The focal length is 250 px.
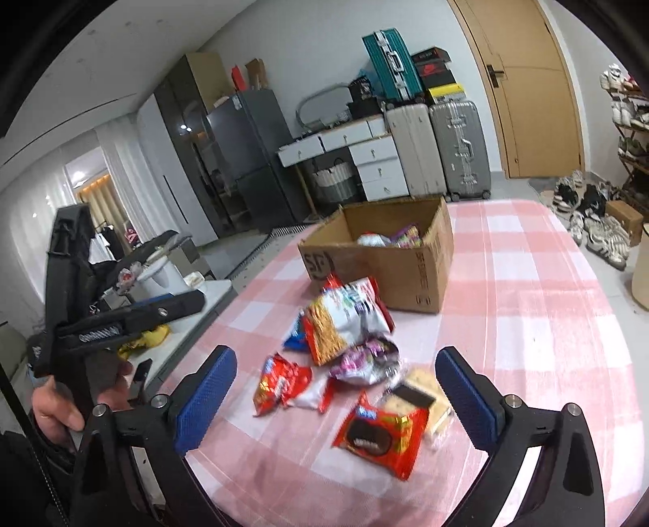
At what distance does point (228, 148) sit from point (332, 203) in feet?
3.984

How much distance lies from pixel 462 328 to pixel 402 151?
1.693 meters

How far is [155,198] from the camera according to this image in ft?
9.068

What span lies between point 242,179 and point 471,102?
2.135 metres

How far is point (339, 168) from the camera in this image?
6.236 feet

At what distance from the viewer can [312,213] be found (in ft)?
7.956

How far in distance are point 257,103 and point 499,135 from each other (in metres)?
2.223

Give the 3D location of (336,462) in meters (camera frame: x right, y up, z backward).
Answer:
(0.001, -0.170, -0.188)

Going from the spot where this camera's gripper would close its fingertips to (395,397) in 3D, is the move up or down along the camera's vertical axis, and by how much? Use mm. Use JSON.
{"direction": "down", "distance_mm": 74}

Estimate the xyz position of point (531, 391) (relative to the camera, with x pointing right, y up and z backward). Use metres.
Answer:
(0.188, -0.105, -0.165)

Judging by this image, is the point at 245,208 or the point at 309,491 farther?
the point at 245,208

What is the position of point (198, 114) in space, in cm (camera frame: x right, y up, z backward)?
(-149.6, 182.7, -195.7)

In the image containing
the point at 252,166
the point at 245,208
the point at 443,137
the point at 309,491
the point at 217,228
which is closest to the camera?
the point at 309,491

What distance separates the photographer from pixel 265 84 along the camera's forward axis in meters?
1.904

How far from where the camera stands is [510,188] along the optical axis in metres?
1.563

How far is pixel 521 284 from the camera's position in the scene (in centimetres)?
27.5

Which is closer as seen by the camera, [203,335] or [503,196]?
[203,335]

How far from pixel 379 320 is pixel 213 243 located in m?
3.387

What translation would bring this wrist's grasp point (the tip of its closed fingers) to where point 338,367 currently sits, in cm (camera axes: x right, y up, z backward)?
(0.2, -5.1, -11.2)

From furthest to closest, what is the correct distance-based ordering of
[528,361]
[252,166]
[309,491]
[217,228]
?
[217,228] → [252,166] → [528,361] → [309,491]

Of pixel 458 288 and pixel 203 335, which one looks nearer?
pixel 458 288

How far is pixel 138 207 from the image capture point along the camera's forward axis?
256.6 centimetres

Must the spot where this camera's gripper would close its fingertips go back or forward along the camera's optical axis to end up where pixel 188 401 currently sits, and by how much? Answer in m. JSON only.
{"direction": "back", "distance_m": 0.065}

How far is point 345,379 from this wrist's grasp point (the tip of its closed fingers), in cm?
10.9

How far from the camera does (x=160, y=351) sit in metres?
0.656

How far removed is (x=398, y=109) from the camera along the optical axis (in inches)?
55.07

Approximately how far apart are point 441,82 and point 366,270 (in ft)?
6.057
